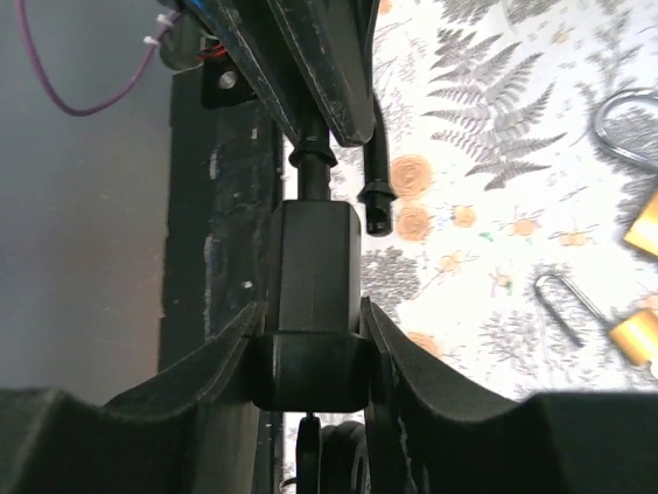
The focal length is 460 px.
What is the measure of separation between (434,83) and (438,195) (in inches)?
3.96

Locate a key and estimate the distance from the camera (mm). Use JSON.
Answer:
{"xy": [310, 464], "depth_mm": 102}

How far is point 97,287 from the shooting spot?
1.562ft

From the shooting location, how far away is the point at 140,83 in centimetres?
52.4

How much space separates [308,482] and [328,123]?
3.47 inches

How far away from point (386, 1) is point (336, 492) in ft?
1.422

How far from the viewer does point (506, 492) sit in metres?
0.043

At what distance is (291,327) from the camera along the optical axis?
0.102m

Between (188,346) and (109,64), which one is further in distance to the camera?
(109,64)

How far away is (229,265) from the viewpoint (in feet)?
1.390

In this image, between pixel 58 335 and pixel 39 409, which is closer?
pixel 39 409

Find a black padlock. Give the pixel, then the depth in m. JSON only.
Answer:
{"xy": [317, 259], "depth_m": 0.104}

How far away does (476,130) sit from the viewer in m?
0.370

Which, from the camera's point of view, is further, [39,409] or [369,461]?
[369,461]

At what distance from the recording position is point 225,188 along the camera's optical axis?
0.445m

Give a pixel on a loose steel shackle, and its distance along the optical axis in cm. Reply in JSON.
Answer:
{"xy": [642, 125], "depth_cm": 32.9}

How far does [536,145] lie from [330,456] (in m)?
0.316

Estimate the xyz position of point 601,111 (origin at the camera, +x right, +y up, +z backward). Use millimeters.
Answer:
(200, 99, -339)

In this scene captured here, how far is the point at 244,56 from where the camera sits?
4.36 inches

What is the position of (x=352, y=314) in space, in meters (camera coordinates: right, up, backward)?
(0.005, -0.016, -0.105)
